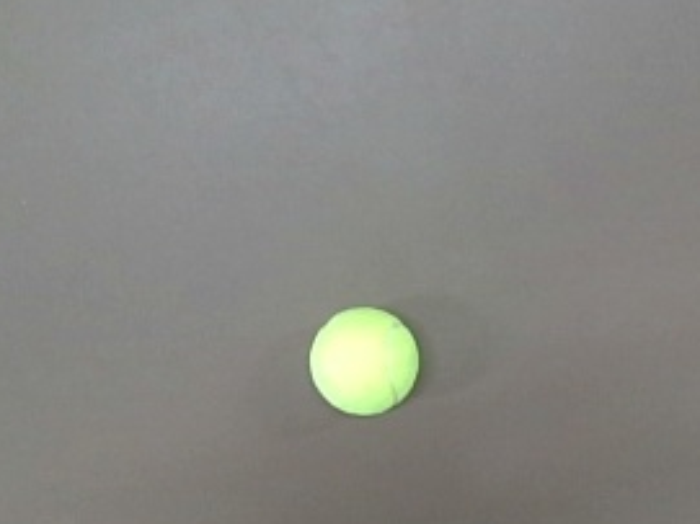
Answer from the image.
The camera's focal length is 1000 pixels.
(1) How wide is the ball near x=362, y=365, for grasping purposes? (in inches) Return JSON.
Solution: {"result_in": 2.6}
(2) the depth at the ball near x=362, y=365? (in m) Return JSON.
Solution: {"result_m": 0.595}
